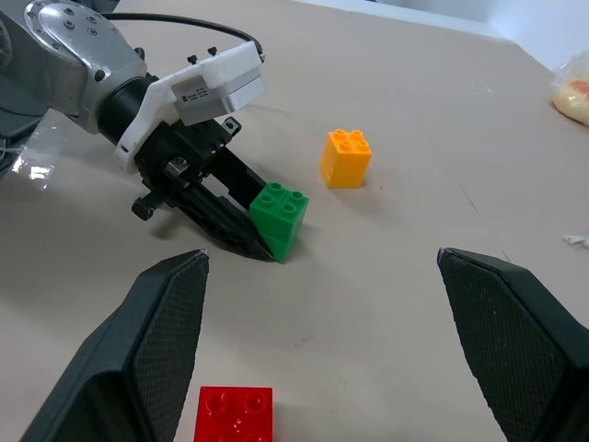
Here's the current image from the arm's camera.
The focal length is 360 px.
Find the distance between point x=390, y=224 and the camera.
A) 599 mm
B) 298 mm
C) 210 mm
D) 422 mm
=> B) 298 mm
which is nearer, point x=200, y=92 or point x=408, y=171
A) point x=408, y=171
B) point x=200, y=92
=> B) point x=200, y=92
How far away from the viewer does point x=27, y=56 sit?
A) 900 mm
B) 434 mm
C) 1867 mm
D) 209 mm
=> D) 209 mm
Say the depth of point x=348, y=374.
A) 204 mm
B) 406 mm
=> A) 204 mm
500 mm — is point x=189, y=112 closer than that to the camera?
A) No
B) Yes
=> B) Yes
